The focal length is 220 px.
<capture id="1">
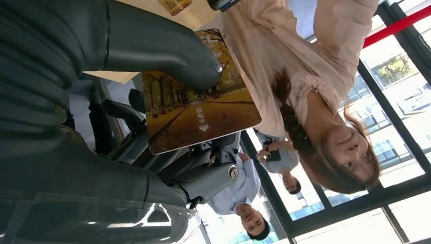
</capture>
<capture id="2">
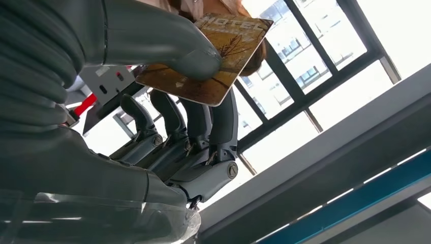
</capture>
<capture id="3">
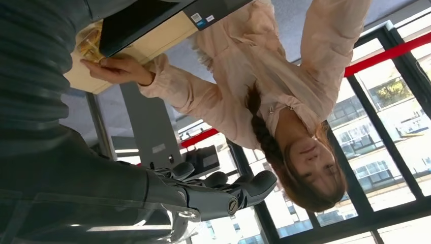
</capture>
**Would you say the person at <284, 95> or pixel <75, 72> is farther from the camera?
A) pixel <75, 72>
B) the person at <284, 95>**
B

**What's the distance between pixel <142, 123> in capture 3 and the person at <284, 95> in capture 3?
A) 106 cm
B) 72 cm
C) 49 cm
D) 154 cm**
B

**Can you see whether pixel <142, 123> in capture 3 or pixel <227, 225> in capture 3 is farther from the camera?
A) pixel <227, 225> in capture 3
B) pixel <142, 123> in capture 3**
A

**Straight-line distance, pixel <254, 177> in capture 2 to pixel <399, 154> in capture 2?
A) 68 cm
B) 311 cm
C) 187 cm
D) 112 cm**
C

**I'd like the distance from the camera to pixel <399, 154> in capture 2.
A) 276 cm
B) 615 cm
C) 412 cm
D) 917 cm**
A

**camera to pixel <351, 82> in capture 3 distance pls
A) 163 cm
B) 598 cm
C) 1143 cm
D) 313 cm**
D

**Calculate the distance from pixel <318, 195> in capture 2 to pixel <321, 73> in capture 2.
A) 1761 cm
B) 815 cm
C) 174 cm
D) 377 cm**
C

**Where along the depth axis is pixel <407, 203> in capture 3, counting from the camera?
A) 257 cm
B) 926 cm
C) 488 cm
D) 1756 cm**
A

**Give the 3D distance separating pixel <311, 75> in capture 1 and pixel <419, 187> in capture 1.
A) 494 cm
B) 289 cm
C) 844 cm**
B

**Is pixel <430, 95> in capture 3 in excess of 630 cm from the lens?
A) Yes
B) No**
B

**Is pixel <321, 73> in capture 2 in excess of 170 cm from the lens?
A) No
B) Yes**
B

